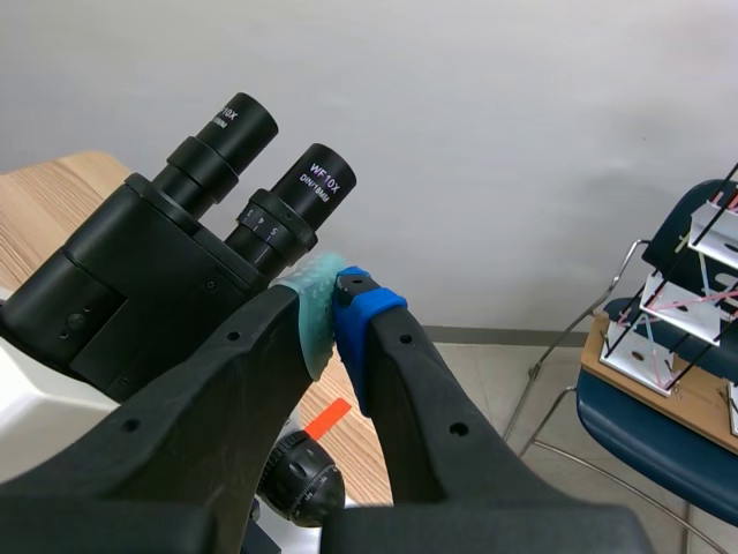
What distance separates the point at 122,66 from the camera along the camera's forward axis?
2.981ft

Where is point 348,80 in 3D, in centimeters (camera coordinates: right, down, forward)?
(-5.8, -40.9, 94.6)

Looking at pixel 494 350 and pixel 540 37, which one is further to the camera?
pixel 494 350

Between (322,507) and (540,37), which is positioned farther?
(540,37)

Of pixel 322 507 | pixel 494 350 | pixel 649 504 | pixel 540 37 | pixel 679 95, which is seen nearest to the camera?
pixel 322 507

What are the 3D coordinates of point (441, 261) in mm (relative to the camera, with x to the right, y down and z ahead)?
(190, -39, 1330)

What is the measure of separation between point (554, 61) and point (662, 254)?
1.606 feet

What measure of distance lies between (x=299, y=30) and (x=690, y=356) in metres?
1.126

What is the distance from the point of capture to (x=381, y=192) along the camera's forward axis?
1150 millimetres

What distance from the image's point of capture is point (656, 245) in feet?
3.349

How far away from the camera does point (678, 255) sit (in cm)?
94.8

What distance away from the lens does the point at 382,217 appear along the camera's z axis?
3.963ft

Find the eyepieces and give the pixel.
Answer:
(313,192)

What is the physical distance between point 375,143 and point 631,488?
1199 mm

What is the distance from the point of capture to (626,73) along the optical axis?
0.955 metres

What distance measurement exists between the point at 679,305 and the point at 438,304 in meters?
0.685

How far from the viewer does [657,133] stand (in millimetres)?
1056

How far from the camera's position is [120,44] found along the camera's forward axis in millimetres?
878
